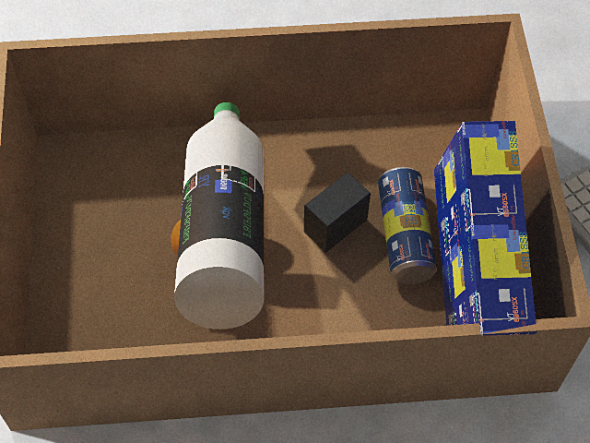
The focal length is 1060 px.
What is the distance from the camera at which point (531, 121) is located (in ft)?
3.837

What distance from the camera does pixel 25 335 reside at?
119.9 cm

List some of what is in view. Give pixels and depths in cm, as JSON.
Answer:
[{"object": "box", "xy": [336, 211], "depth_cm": 121.7}, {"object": "can", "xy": [407, 226], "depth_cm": 121.9}]

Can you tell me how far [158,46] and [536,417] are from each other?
59.3 centimetres

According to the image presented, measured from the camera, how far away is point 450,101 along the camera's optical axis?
4.432 ft

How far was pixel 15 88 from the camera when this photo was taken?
1.229 meters

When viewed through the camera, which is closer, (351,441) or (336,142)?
(351,441)

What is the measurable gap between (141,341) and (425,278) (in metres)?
0.332

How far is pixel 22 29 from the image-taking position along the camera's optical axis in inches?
56.58

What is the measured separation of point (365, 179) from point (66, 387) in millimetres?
460

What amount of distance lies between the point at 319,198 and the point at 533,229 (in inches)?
9.60

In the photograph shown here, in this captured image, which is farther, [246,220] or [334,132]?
[334,132]

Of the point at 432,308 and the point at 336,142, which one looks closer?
the point at 432,308

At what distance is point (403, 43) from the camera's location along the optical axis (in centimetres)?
124.7

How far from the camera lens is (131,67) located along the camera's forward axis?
1.246m

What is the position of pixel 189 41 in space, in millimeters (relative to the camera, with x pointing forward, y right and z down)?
(1214, -121, -205)

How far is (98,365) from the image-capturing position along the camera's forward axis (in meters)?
1.019

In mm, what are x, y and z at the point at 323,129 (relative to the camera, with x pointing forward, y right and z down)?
(1352, 36, -117)
